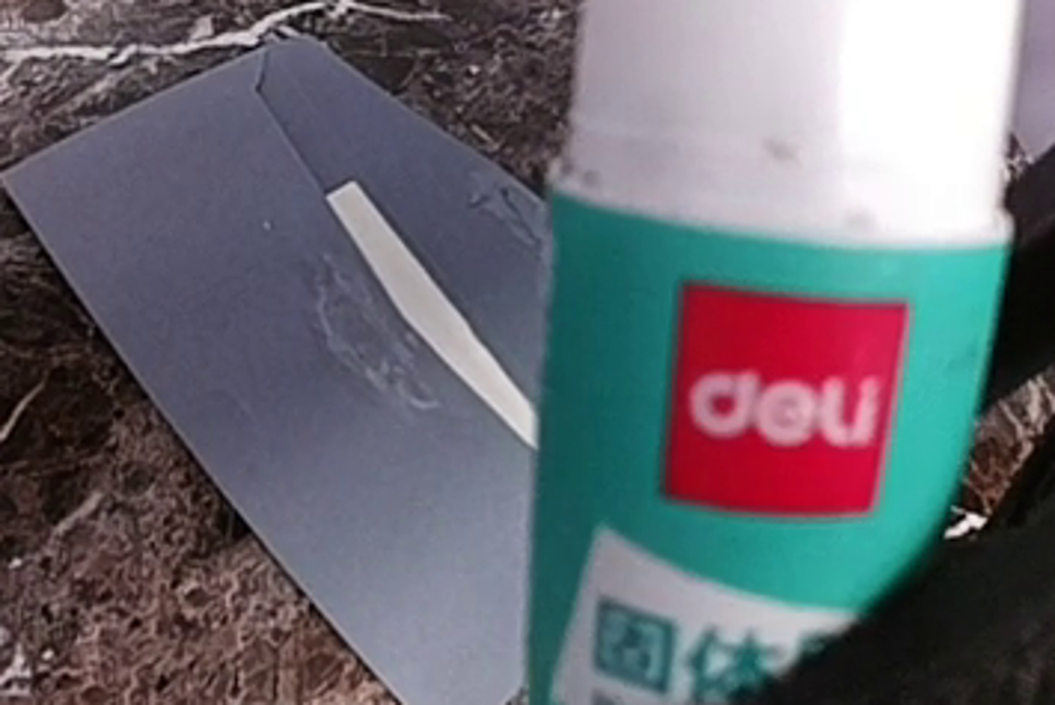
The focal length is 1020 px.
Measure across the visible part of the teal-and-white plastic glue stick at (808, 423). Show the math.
Actual size ≈ 2.2 cm
Endpoints: (543, 407), (970, 433)
Apparent size = √((970 - 543)² + (433 - 407)²) = 428 px
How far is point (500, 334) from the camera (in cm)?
34.0
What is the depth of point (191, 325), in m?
0.279
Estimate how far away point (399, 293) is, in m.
0.323
